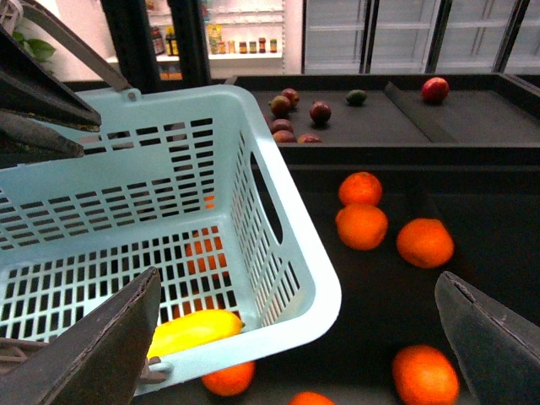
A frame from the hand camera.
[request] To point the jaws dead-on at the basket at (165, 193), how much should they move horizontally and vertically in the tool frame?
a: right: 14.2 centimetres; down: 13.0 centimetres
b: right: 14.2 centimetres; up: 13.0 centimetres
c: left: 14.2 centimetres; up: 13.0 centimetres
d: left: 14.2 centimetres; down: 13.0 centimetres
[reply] d
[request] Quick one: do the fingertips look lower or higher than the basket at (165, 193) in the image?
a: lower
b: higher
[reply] a
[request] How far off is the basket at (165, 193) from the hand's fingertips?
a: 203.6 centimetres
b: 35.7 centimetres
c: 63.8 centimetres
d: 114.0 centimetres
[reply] b
